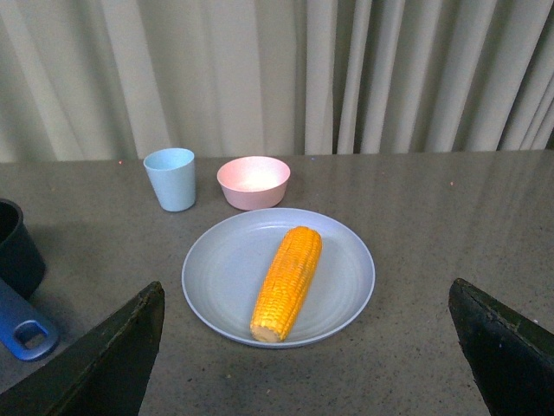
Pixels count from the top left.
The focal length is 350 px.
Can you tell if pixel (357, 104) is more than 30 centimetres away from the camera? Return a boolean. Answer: true
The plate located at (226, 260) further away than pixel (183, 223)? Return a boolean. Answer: false
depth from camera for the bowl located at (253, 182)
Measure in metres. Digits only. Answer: 0.599
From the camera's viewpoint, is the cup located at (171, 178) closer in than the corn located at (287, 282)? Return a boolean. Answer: false
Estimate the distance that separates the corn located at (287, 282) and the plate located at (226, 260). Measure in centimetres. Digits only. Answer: 11.5
